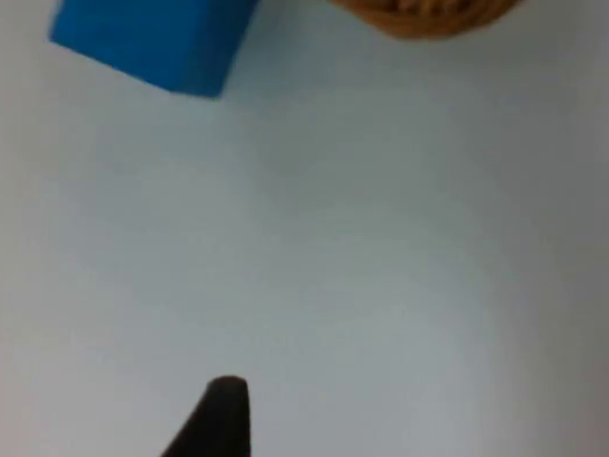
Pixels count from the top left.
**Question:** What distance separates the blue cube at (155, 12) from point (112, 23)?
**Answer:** roughly 15 millimeters

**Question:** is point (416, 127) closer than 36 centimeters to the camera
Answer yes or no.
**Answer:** yes

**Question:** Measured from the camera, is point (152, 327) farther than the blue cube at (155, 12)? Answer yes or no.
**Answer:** yes

